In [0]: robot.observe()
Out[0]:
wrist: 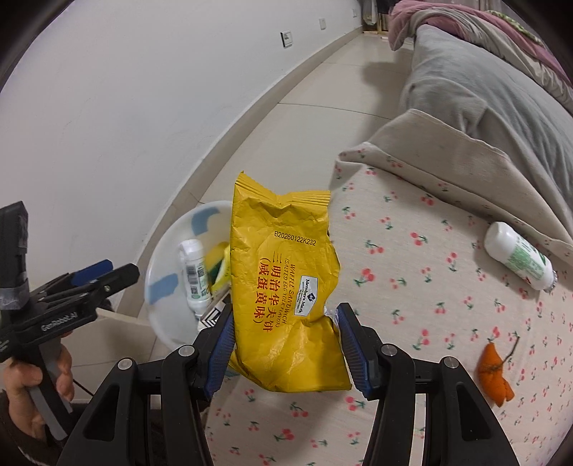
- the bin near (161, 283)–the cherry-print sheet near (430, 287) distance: 31 cm
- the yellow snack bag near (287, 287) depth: 10 cm
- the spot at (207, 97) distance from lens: 54 cm
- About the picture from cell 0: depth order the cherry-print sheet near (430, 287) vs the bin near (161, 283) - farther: the bin
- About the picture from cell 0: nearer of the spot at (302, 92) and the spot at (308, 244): the spot at (308, 244)
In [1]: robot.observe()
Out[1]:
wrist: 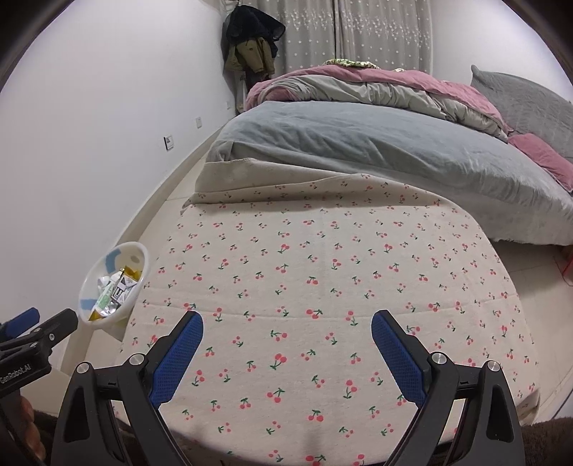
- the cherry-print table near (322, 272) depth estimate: 27 cm
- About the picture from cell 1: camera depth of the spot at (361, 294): 25 cm
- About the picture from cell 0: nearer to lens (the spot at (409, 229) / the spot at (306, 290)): the spot at (306, 290)
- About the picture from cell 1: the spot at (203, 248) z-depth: 32 cm
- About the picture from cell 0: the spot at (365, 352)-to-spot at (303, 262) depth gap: 4 cm
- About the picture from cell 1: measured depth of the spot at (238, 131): 35 cm
